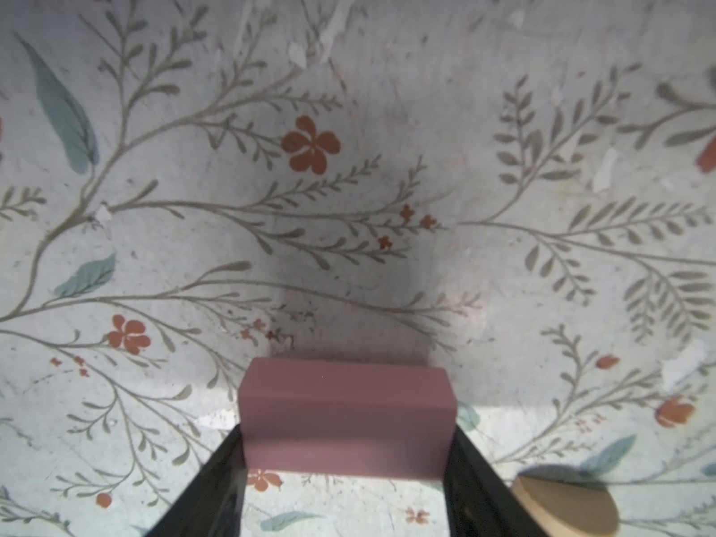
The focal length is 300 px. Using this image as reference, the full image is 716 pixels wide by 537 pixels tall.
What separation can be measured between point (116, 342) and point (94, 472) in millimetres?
71

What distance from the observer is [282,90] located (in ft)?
0.249

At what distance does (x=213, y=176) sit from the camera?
83 mm

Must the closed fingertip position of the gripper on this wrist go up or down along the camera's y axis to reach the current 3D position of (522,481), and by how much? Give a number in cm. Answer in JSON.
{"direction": "down", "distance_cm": 2.5}

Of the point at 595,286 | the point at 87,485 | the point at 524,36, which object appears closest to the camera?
the point at 524,36

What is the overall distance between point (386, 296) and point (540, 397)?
6.4 cm

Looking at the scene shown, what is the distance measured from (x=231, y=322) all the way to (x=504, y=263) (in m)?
0.088

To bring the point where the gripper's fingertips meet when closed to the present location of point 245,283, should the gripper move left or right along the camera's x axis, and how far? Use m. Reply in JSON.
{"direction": "left", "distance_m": 0.031}

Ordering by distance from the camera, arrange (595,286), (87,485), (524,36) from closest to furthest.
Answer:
(524,36), (595,286), (87,485)

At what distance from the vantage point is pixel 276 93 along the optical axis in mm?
76

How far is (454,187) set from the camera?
0.083 m

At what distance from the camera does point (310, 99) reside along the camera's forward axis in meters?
0.076

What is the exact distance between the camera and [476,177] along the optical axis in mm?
82

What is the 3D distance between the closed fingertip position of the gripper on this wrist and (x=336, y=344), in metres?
0.028

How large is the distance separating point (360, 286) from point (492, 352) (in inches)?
1.90

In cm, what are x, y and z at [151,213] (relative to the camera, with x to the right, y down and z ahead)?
(-6.2, -1.5, 8.7)

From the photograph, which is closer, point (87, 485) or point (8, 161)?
point (8, 161)

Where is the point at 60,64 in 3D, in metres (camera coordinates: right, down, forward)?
(-0.077, -0.049, 0.074)

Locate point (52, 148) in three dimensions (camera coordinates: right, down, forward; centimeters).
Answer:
(-8.7, -3.2, 8.1)

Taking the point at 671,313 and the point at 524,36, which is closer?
the point at 524,36

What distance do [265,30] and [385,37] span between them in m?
0.029

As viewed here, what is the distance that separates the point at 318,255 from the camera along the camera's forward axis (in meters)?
0.091

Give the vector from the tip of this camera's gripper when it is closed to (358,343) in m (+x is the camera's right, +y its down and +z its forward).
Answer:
(0.005, -0.027, 0.007)

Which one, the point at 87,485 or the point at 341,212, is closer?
the point at 341,212

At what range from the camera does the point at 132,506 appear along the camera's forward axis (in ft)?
0.442

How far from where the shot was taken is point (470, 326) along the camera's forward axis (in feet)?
0.321

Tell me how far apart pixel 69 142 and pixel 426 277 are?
0.108 meters
